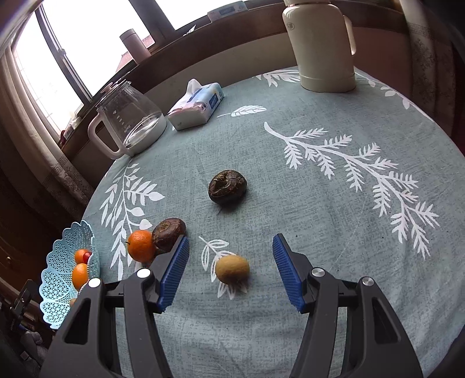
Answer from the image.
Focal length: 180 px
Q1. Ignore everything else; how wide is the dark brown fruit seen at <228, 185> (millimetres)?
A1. My estimate is 44 mm.

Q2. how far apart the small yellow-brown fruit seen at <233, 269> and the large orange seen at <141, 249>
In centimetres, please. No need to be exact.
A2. Around 12 cm.

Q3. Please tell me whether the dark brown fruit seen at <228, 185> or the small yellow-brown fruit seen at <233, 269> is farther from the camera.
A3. The dark brown fruit.

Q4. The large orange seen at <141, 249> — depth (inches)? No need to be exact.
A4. Depth: 7 in.

